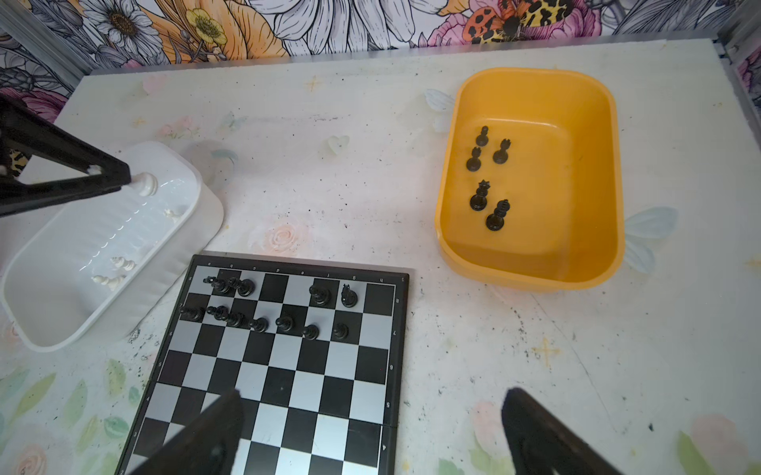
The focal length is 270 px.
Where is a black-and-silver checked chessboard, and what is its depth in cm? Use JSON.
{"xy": [318, 390], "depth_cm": 27.2}
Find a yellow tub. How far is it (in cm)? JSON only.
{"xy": [556, 248], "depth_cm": 30.0}
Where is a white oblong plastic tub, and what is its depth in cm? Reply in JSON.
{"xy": [62, 309], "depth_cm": 34.4}
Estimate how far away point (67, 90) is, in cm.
59.2
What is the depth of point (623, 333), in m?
0.266
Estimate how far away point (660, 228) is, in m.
0.296
